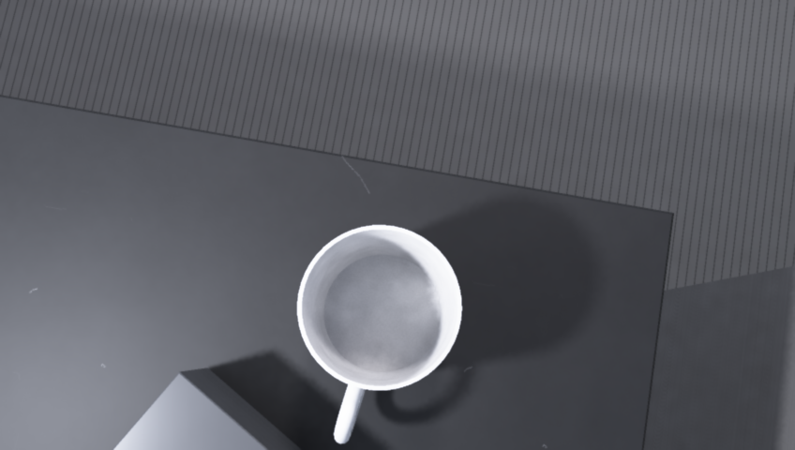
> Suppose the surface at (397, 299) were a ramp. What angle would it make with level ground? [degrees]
~0 deg
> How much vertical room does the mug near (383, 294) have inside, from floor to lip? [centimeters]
~10.5 centimeters
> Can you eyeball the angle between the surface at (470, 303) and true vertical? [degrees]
~90 deg
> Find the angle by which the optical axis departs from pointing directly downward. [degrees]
~8 deg
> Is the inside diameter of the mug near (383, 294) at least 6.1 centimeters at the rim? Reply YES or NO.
YES
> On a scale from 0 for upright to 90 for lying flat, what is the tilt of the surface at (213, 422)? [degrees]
~90 deg
